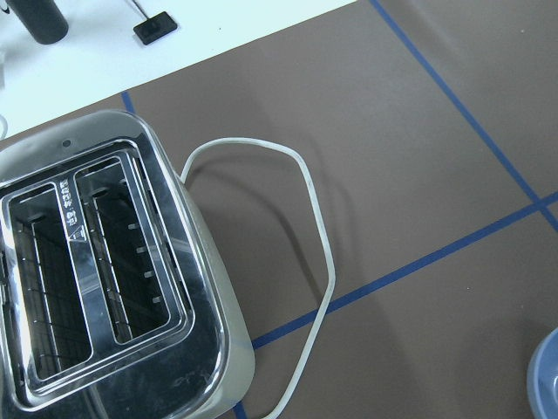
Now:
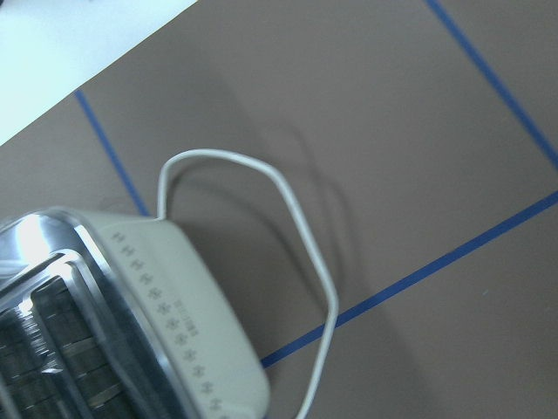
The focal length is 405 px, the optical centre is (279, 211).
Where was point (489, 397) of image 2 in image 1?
out of view
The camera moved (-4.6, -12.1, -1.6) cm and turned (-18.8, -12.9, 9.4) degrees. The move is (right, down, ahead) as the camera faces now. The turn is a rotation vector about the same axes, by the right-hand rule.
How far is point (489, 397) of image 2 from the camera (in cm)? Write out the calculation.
Same point in image 1: out of view, so can't triangulate
Depth by eye ≈ 40.6 cm
